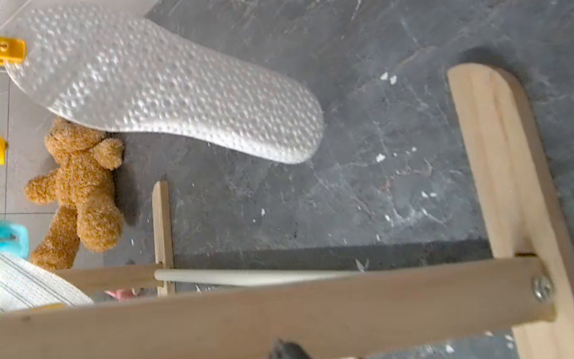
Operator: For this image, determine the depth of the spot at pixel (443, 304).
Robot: 23.9 cm
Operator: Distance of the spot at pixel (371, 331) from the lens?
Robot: 21.2 cm
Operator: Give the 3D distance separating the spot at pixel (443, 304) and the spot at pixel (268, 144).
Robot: 15.0 cm
